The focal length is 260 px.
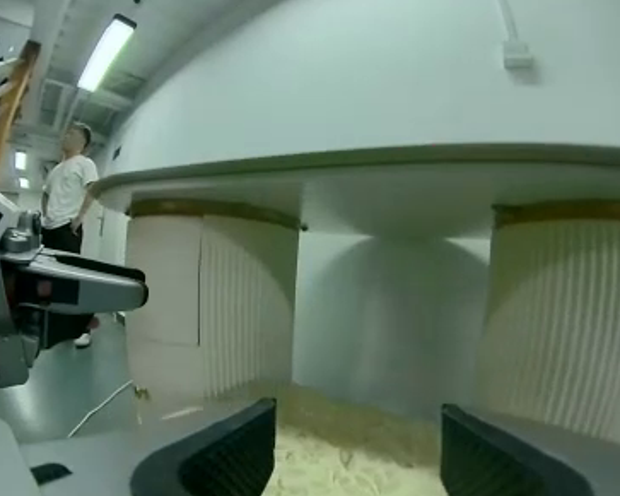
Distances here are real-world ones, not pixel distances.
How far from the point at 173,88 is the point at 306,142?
170.9 centimetres

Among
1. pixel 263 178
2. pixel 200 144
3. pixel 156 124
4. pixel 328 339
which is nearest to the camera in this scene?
pixel 263 178

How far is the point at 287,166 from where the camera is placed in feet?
0.968

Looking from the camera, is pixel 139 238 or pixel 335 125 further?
pixel 335 125

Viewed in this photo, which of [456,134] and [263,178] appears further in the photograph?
[456,134]

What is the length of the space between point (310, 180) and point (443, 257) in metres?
0.498

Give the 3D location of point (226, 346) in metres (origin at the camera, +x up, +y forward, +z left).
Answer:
(-0.172, 0.442, 0.155)

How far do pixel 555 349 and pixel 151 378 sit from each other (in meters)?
0.596

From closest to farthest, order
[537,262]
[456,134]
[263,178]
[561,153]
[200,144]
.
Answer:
[561,153] < [537,262] < [263,178] < [456,134] < [200,144]

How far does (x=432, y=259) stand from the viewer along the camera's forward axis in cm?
64.9

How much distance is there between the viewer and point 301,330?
34.56 inches

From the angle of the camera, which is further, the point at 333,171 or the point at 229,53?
the point at 229,53

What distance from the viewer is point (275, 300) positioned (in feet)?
1.707

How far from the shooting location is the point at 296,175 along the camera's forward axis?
29.6 cm

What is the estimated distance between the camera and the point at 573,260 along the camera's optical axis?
177mm

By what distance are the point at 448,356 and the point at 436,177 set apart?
21.99 inches

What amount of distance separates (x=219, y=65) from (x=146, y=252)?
162.4 centimetres

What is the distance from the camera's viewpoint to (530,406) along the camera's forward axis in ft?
0.598

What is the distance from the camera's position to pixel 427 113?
2.363 ft

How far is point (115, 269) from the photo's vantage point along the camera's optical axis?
0.250 metres

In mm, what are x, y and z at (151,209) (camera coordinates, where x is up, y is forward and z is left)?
(70, 426, 274)

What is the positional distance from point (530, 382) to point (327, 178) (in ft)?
1.059

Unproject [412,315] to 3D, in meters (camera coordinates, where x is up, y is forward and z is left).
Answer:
(-0.187, 0.662, -0.284)
